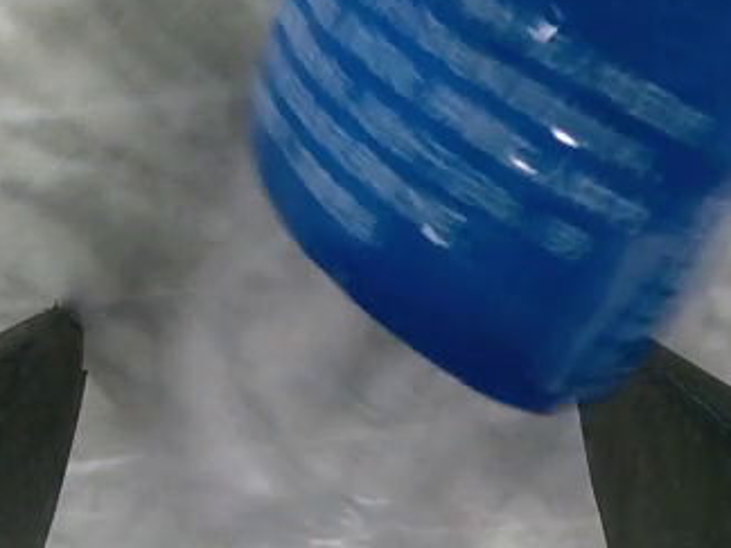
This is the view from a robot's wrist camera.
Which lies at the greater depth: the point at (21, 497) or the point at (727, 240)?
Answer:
point at (727, 240)
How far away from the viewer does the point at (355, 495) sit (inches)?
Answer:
7.2
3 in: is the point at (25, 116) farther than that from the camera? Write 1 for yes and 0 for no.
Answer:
1
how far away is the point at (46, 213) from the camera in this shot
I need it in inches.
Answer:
5.4
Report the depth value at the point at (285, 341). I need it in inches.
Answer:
6.1
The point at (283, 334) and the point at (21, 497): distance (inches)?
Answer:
2.0
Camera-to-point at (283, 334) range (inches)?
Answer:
6.1
